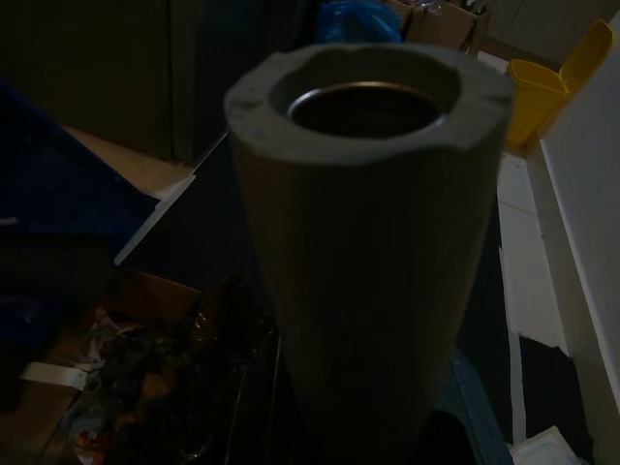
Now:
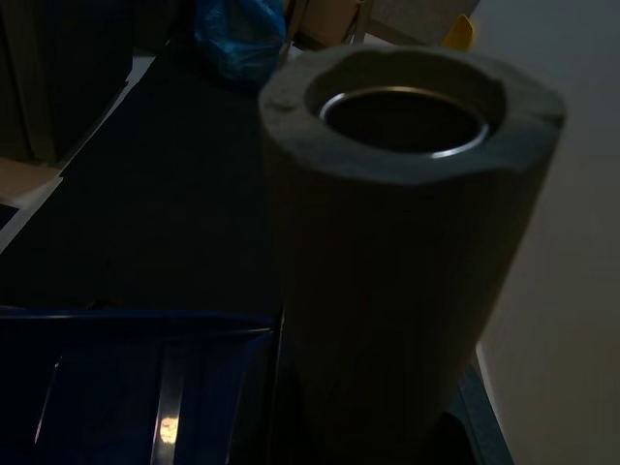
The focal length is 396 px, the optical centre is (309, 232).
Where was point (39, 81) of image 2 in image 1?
[189, 89]
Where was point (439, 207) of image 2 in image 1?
on the gripper
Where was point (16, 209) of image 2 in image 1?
[158, 200]
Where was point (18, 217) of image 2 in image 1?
[159, 207]
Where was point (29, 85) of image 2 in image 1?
[181, 93]
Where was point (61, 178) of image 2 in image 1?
[194, 176]
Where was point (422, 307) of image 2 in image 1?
on the gripper
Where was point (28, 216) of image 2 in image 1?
[167, 207]
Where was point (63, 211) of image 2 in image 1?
[194, 205]
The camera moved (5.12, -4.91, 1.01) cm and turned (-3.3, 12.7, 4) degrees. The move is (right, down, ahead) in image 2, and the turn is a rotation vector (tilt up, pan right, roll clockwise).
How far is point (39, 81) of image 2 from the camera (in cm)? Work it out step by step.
Match in image 1: (189, 89)
Lens distortion: small
Without the rotation = (189, 89) rotated by (3.3, -12.7, -4) degrees = (68, 59)
Disparity in x = 68 - 39 = 29 px
Pixels from centre = 68 - 309 = -241 px
Depth = (focal length * move right - pixels from centre * move ahead) / disparity = (396 * 5.12 - (-241) * 1.01) / 29 = (2027.52 - (-243.41)) / 29 = 2270.93 / 29 = 78.3 cm
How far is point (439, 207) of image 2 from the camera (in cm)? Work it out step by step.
Match in image 1: it moves with the camera, so can't triangulate
Depth ~ 4.4 cm
